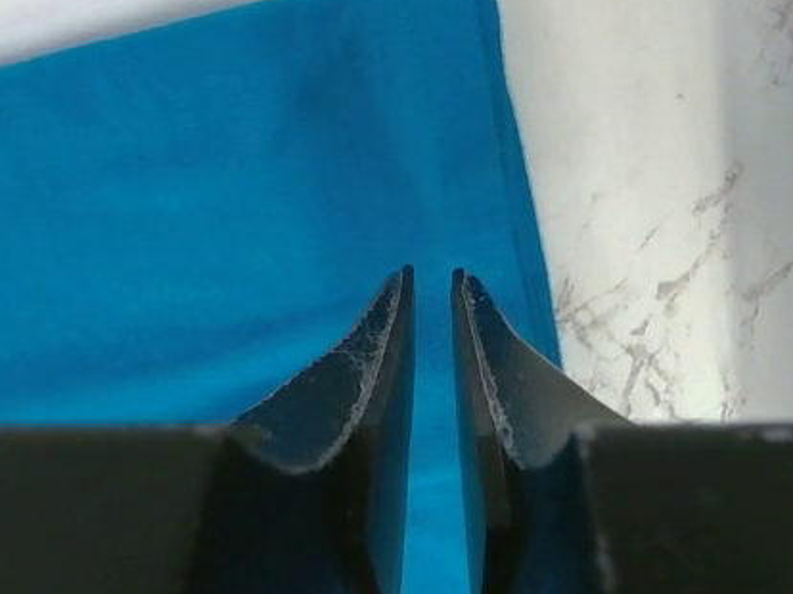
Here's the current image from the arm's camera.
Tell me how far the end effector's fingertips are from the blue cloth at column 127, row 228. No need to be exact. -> 7 centimeters
